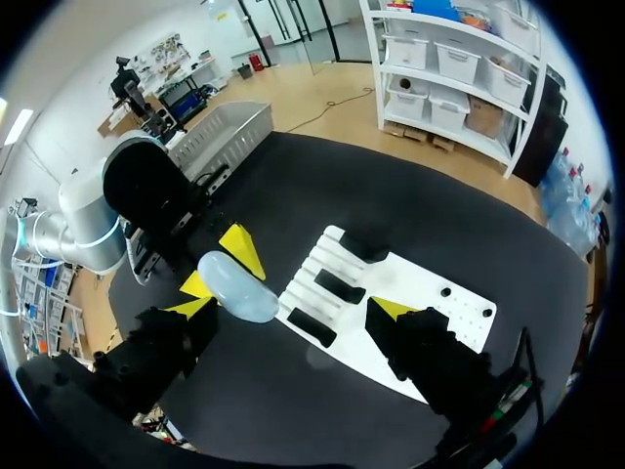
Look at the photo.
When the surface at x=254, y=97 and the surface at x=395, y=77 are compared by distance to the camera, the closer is the surface at x=395, y=77.
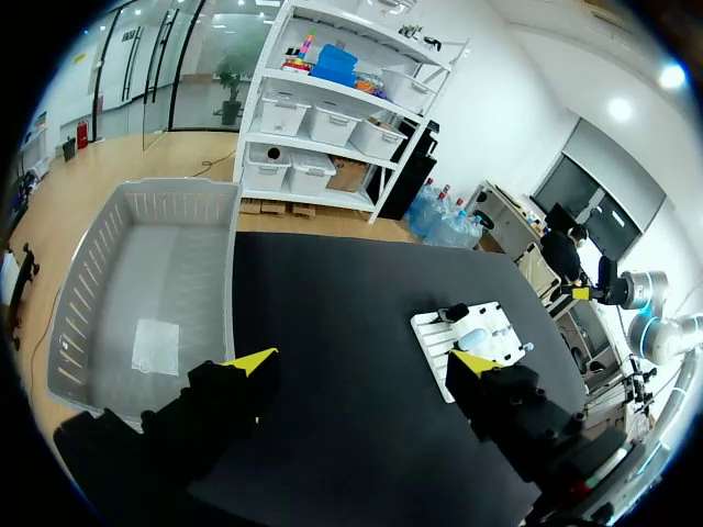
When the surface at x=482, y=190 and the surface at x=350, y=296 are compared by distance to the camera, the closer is the surface at x=350, y=296.
